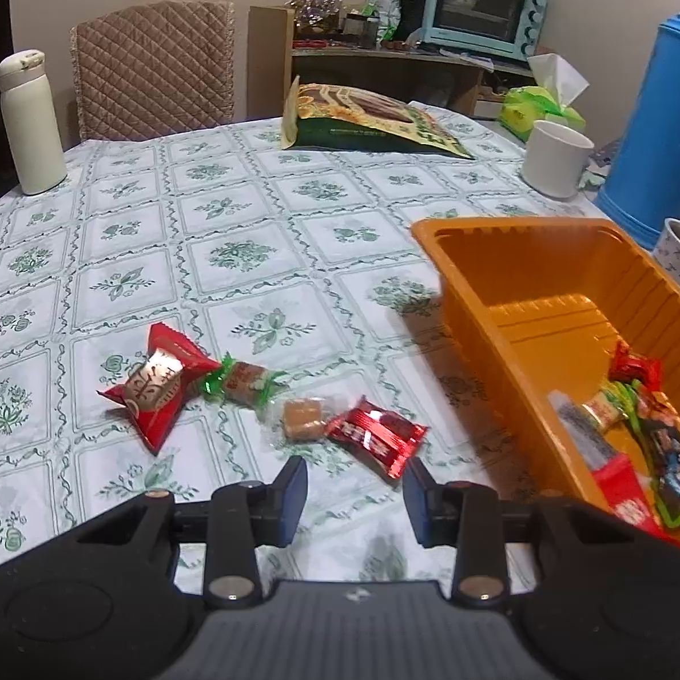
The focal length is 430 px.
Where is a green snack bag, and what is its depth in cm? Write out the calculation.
Pixel: (246, 383)
Endpoints: (236, 402), (249, 363)
Apparent size = √((249 − 236)² + (402 − 363)²) = 41 px
Physical size ≈ 2.3 cm
Depth = focal length × physical size ÷ apparent size = 430 × 2.3 ÷ 41 = 24.1 cm
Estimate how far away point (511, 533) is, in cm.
8.9
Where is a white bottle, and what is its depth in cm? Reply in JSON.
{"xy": [43, 168], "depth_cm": 37.3}
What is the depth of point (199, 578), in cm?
17.1
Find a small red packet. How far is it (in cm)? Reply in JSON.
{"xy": [151, 393], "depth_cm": 20.5}
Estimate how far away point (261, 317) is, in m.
0.28
